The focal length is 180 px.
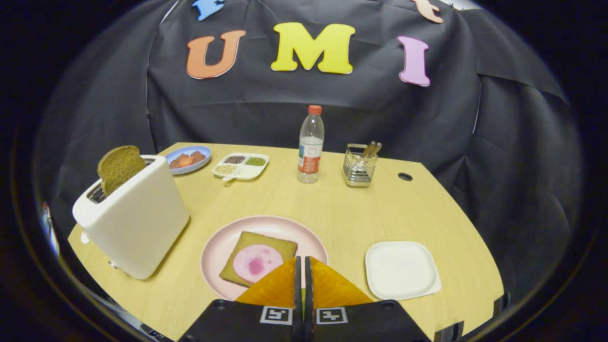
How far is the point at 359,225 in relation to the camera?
1.178 feet

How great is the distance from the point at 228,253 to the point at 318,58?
845mm

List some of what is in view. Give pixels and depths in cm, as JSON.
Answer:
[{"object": "plated bread", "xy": [258, 256], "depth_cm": 25.3}]

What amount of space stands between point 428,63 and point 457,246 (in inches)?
34.40

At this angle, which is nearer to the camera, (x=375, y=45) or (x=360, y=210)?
(x=360, y=210)

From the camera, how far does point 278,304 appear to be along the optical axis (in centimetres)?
7.1

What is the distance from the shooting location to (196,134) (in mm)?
807

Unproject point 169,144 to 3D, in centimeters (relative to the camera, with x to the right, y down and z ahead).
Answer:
(-75.3, -17.8, 81.5)

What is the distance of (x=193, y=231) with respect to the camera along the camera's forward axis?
0.306 m

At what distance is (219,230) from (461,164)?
1.089 metres

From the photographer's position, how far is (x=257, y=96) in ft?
2.439

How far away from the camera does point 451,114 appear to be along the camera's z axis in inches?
25.54

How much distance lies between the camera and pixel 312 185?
49.2 centimetres

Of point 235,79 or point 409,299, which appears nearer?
point 409,299

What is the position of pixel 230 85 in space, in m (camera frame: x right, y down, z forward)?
(-0.339, -0.452, 0.711)

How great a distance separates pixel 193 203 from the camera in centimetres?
38.6

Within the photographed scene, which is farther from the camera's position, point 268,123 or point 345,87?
point 268,123

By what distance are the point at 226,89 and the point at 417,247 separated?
3.113 feet
